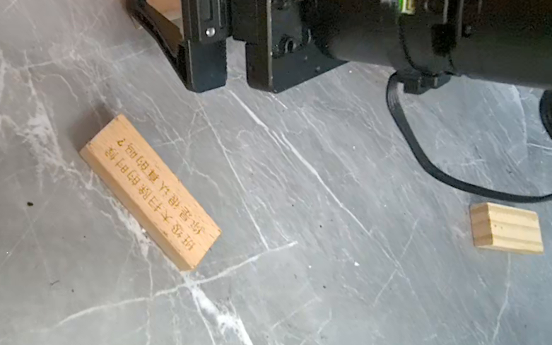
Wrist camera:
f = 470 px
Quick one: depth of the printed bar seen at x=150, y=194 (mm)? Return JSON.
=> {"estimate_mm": 221}
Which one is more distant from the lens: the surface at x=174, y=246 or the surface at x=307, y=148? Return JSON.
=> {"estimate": "surface at x=307, y=148"}
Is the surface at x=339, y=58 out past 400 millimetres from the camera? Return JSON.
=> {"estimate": false}
